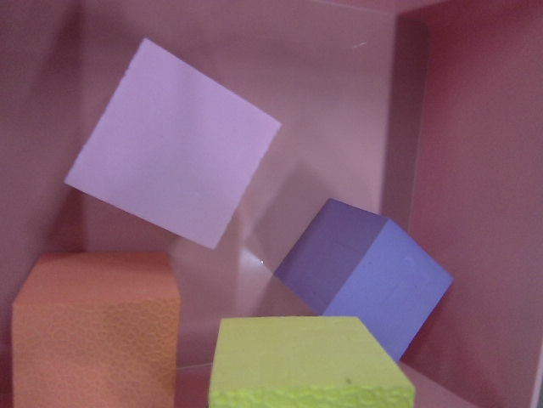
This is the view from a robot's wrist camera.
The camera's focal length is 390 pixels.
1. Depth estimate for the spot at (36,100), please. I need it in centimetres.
19.1 cm
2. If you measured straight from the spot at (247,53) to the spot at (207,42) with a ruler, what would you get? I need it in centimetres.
2.3 cm
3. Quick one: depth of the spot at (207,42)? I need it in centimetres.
21.3 cm
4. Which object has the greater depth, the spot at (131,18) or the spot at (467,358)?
the spot at (467,358)
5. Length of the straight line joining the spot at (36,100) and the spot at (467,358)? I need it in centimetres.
27.7 cm
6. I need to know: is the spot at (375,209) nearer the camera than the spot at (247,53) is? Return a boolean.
false
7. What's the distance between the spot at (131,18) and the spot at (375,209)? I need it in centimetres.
18.6 cm
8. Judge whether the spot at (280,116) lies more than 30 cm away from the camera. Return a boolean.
false
